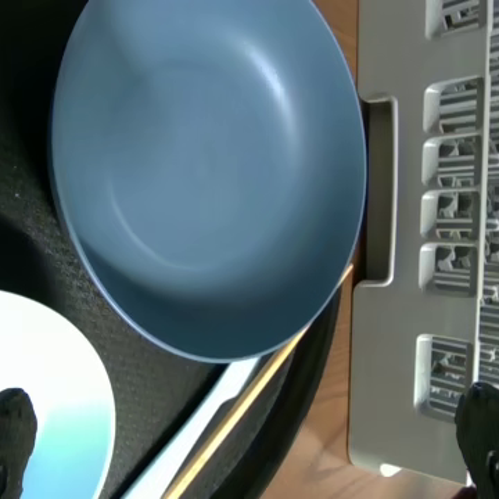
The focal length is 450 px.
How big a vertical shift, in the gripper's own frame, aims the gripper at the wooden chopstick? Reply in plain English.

15.1 centimeters down in the tool frame.

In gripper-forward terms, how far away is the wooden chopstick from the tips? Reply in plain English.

Roughly 11.4 centimeters ahead of the tips.

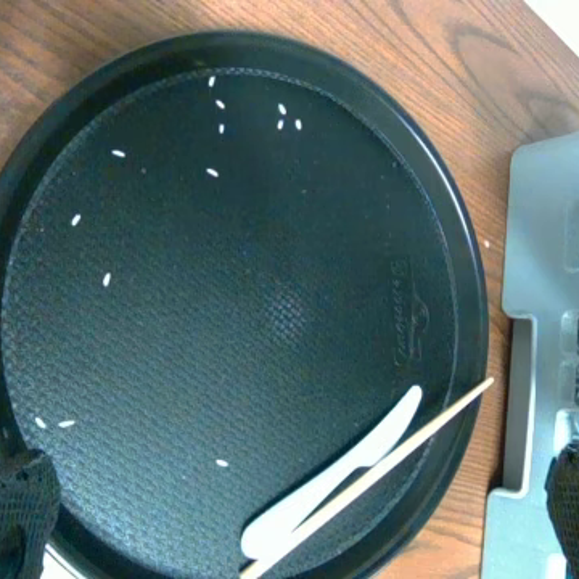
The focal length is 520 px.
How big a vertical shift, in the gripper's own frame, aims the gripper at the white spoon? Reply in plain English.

20.0 centimeters down in the tool frame.

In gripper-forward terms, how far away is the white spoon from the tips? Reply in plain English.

Roughly 15.7 centimeters ahead of the tips.

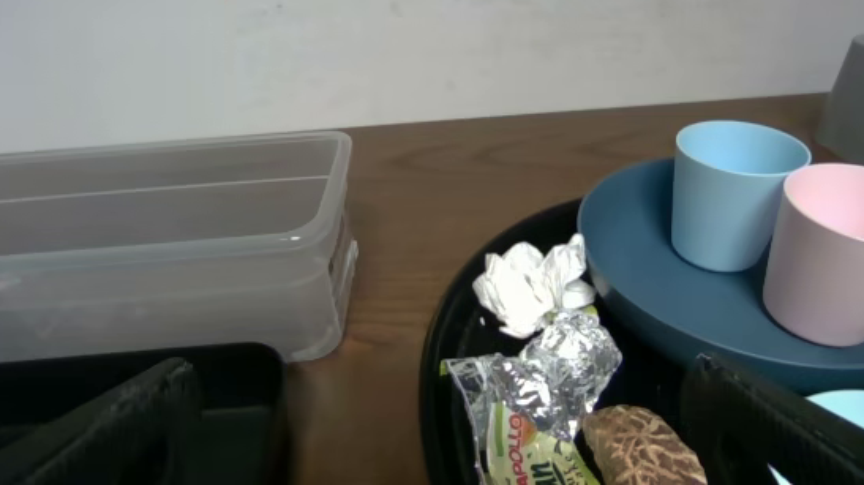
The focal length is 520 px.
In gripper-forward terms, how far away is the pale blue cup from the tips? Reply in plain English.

Roughly 25.2 centimeters ahead of the tips.

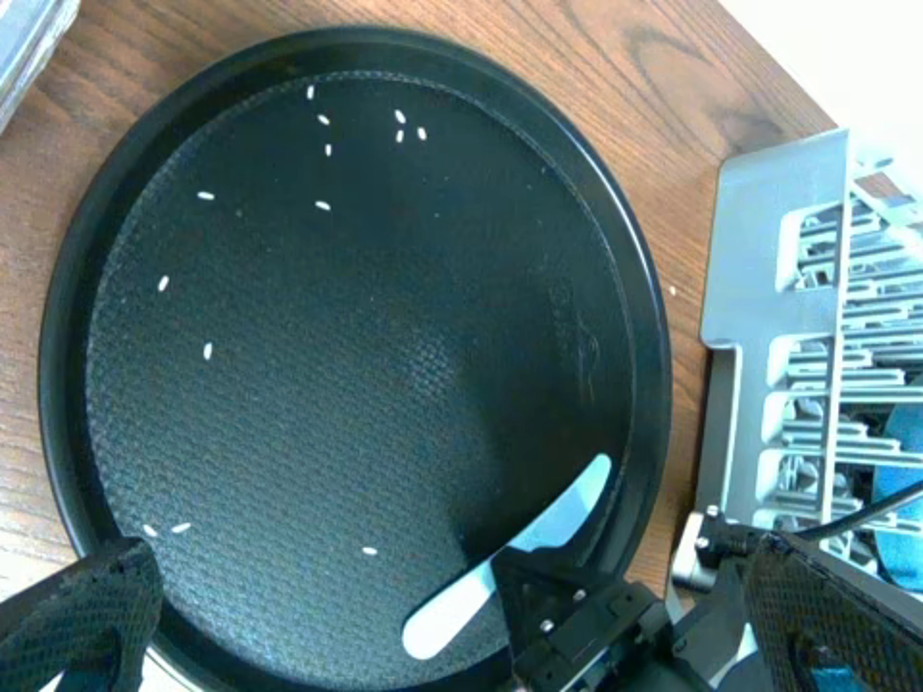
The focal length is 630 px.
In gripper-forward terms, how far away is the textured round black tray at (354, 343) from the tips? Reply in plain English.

Roughly 21.7 centimeters ahead of the tips.

